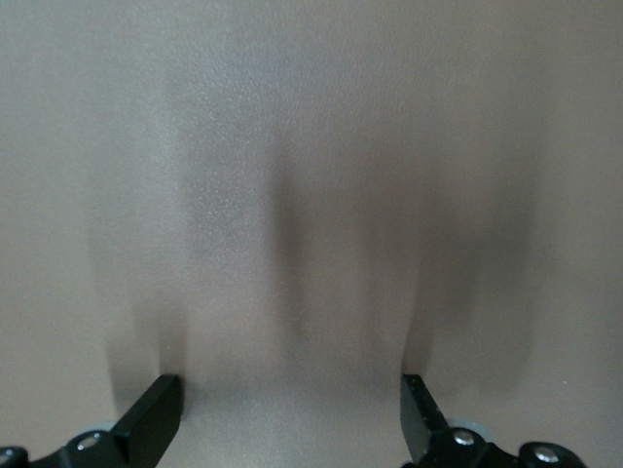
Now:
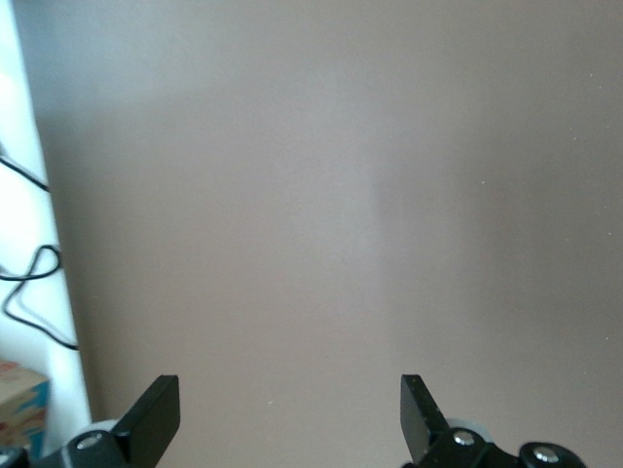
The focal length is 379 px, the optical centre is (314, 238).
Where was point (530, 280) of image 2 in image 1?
[563, 260]
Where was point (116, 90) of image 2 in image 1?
out of view
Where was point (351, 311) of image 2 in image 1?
[67, 343]
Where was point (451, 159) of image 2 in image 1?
out of view
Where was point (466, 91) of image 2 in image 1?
out of view
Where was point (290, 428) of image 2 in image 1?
out of view
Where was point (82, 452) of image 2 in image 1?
on the gripper
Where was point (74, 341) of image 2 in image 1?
out of view
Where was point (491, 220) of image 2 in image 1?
[487, 79]
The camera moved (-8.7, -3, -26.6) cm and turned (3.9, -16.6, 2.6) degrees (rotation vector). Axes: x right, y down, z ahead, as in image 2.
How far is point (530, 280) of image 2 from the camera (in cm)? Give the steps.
Same point in image 1: (563, 260)
Lens distortion: small
Without the rotation = (563, 260) rotated by (-3.9, 16.6, -2.6) degrees = (769, 279)
Shift in x = 769 - 530 = 239 px
Pixels from centre = 769 - 314 = 455 px
Depth = (focal length * move right - pixels from centre * move ahead) / shift = (379 * (-8.7) - 455 * (-26.6)) / 239 = (-3297.3 - (-12103)) / 239 = 8805.7 / 239 = 36.8 cm
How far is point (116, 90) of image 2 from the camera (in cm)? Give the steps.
Same point in image 1: out of view, so can't triangulate
Depth by eye ~ 45.3 cm
